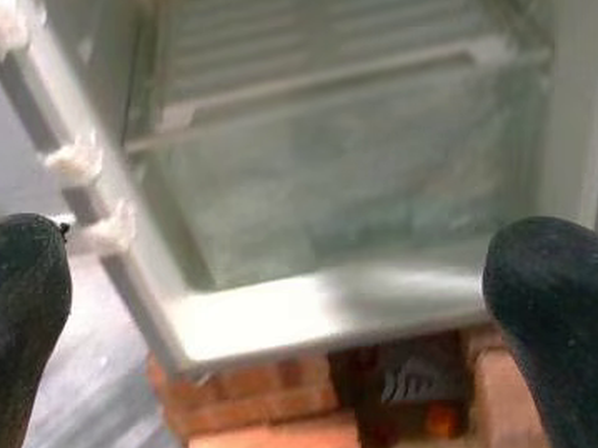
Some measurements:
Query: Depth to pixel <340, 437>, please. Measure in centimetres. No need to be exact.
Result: 83 cm
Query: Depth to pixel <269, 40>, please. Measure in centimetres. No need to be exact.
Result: 65 cm
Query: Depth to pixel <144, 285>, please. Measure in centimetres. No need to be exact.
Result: 62 cm
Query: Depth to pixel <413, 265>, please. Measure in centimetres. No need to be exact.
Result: 76 cm
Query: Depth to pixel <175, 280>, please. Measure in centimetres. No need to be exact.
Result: 72 cm
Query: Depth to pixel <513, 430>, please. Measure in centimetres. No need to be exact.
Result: 67 cm
